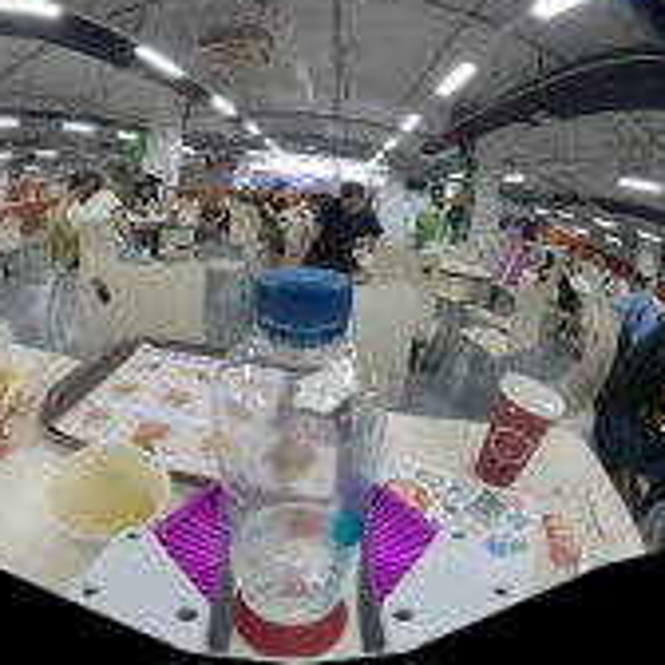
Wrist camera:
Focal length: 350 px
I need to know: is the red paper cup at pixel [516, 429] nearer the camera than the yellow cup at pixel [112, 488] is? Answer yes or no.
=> no
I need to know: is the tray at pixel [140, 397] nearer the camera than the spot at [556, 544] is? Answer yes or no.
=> no
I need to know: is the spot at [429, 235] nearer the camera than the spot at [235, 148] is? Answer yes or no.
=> yes
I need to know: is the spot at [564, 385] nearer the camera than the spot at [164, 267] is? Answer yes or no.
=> no
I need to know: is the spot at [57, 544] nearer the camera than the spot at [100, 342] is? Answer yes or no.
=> yes
